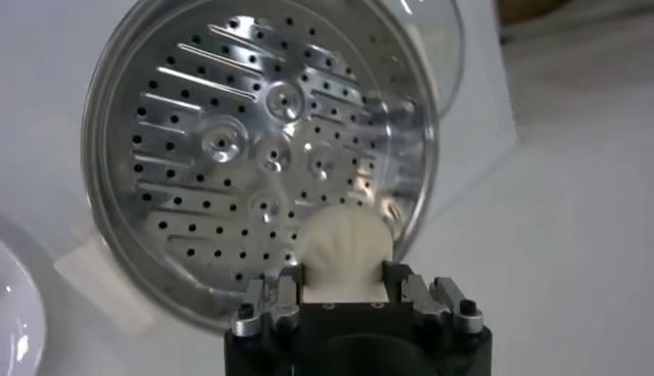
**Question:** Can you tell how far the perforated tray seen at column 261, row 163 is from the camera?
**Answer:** 0.324 m

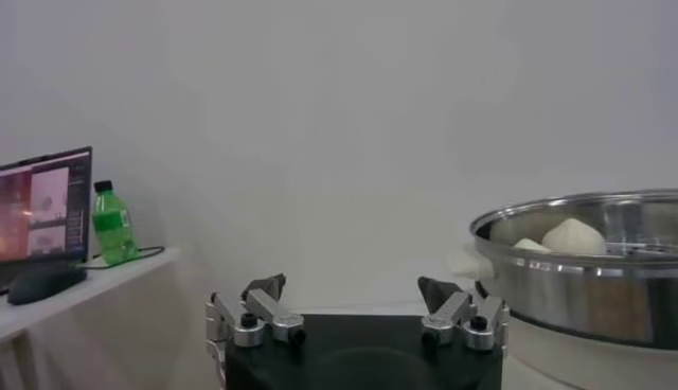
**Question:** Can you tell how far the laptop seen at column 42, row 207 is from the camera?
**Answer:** 0.795 m

